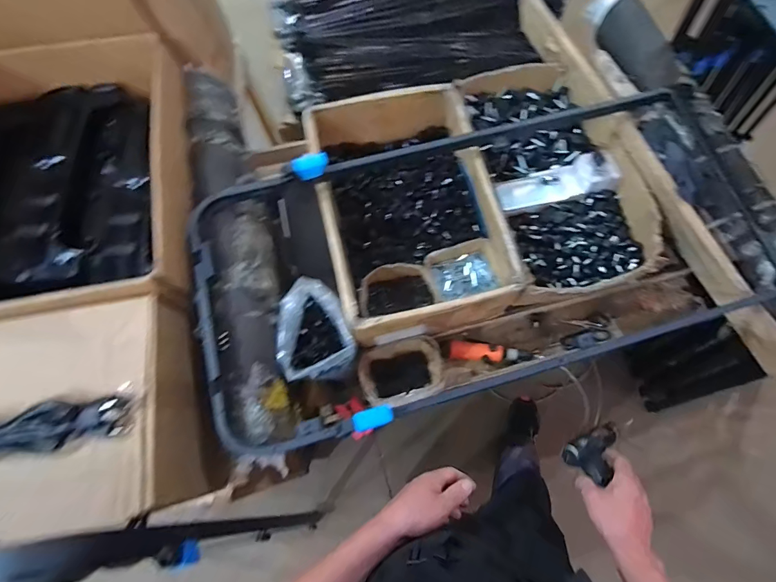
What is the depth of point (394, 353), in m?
0.782
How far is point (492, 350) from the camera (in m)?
0.859
